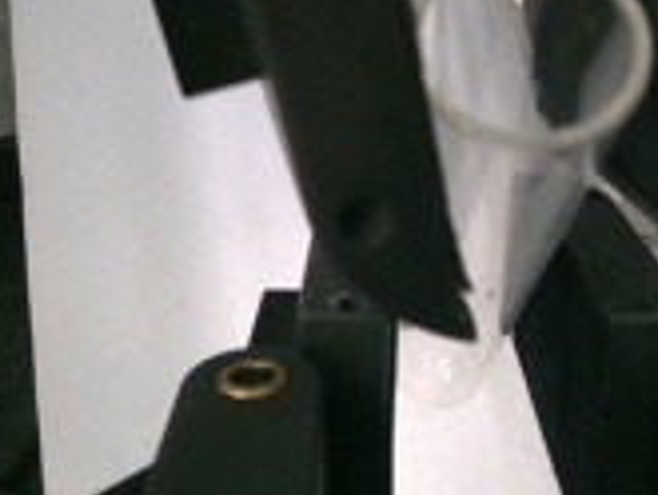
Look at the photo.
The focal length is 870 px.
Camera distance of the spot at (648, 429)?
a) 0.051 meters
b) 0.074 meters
b) 0.074 meters

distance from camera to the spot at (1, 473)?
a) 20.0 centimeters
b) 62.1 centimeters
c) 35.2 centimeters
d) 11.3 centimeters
c) 35.2 centimeters

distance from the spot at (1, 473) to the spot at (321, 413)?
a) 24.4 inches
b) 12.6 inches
b) 12.6 inches

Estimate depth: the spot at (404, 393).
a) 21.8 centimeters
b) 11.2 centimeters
a) 21.8 centimeters

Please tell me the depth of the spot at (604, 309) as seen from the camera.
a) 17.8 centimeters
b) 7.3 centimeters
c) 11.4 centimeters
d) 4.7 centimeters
b) 7.3 centimeters

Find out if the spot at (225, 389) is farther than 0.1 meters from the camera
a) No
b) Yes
a) No

